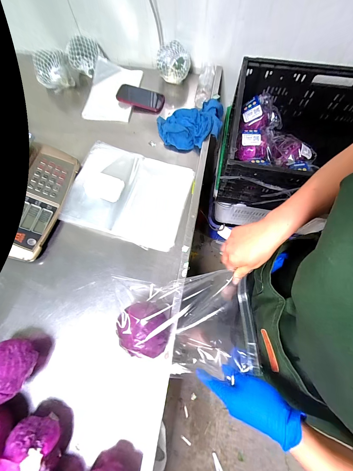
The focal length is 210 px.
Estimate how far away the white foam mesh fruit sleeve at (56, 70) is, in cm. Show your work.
Edge pixels: (43, 50), (56, 92)
Actual size: about 15.5 cm
Apparent size = sqrt((56 - 43)^2 + (92 - 50)^2) = 44 px
Distance = focal length * actual size / apparent size = 210 * 15.5 / 44 = 74.0 cm
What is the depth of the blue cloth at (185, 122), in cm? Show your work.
Edge pixels: (158, 135), (223, 114)
Actual size: about 22.6 cm
Apparent size = sqrt((223 - 158)^2 + (135 - 114)^2) = 68 px
Distance = focal length * actual size / apparent size = 210 * 22.6 / 68 = 69.8 cm
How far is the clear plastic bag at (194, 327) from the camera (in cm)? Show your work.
Edge pixels: (116, 326), (253, 327)
Actual size: about 31.1 cm
Apparent size = sqrt((253 - 116)^2 + (327 - 326)^2) = 137 px
Distance = focal length * actual size / apparent size = 210 * 31.1 / 137 = 47.7 cm
